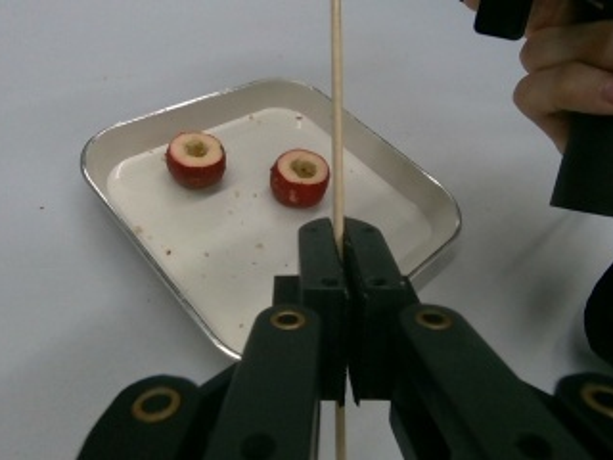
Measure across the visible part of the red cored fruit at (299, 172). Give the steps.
Real span ≈ 3.0 cm
Endpoints: (299, 150), (299, 207)
Apparent span = 207 - 150 = 57 px
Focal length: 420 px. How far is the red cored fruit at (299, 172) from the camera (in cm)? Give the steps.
Distance from the camera = focal length * real span / apparent span = 420 * 3.0 / 57 = 22.1 cm
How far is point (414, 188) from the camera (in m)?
0.24
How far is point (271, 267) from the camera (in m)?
0.19
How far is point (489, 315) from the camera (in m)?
0.20
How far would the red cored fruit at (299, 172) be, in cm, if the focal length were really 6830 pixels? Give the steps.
Distance from the camera = focal length * real span / apparent span = 6830 * 3.0 / 57 = 359.5 cm
